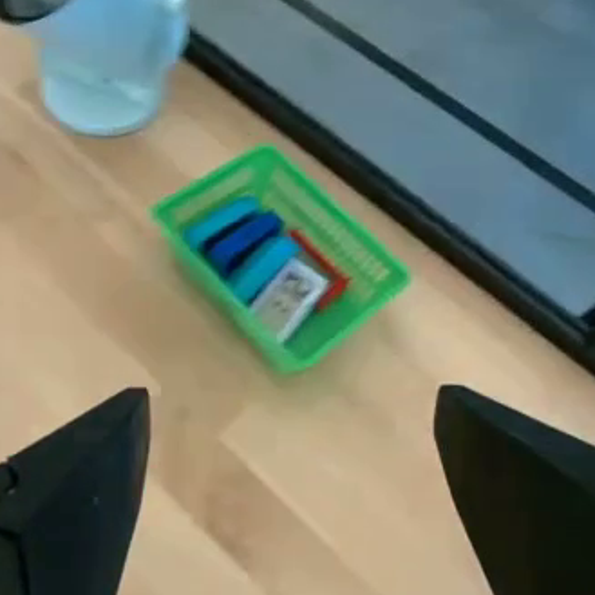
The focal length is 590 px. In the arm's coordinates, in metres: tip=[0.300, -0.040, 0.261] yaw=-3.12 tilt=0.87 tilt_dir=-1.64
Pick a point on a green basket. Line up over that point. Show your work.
Green basket: at (261, 174)
Spot straight below the gripper: (214, 567)
Error right in the picture ≈ 0.026 m
Error up in the picture ≈ 0.276 m
Picture right, in the arm's axes = (cos(yaw), sin(yaw)) = (cos(-3.12), sin(-3.12)) = (-1.000, -0.022)
Picture up, in the arm's axes = (-sin(yaw), cos(yaw)) = (0.022, -1.000)
Move = error right × picture right + error up × picture up = 0.026 × (-1.000, -0.022) + 0.276 × (0.022, -1.000) = (-0.020, -0.277) m
Goal = tip + move = (0.300, -0.040) + (-0.020, -0.277) = (0.280, -0.317) m
Distance to move = √((-0.020)² + (-0.277)²) = 0.278 m
Lined up already (within 0.02 m)? 0.278 ≥ 0.02, so no
